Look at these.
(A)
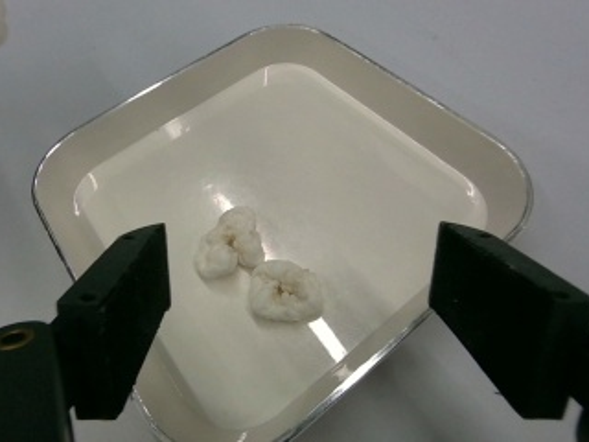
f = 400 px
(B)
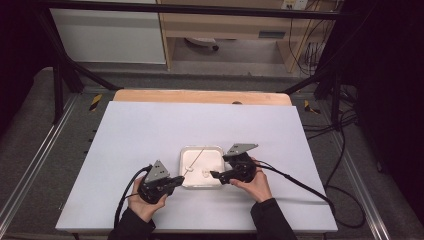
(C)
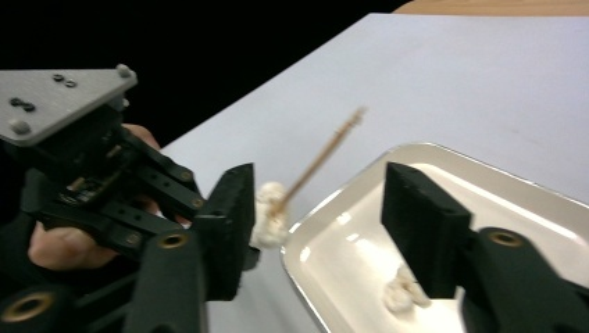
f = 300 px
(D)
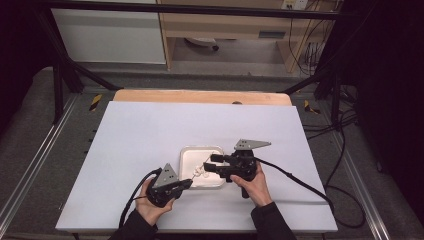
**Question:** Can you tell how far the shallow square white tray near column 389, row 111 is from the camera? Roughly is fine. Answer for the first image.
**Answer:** 18 centimetres

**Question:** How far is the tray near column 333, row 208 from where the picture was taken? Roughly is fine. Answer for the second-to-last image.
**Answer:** 24 centimetres

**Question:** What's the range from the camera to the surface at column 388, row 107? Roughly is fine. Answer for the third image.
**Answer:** 33 centimetres

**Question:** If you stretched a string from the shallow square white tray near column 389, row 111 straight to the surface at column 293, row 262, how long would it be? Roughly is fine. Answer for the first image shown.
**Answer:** 8 centimetres

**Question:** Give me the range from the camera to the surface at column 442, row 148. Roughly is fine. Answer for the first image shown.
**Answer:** 17 centimetres

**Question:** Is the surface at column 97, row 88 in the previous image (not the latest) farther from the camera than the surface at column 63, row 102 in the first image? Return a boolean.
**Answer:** false

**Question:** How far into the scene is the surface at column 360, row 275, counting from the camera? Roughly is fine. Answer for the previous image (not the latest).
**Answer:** 21 centimetres

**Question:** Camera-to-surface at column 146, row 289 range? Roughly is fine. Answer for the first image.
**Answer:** 8 centimetres

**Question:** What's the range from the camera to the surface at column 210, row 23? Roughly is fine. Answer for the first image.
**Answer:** 24 centimetres

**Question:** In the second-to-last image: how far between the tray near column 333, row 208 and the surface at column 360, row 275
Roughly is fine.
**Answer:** 6 centimetres

